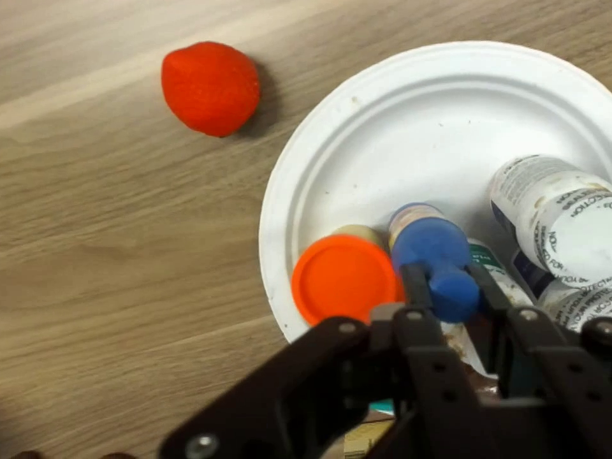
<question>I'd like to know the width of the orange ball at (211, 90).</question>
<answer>~0.044 m</answer>
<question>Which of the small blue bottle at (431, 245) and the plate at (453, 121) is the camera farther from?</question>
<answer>the plate</answer>
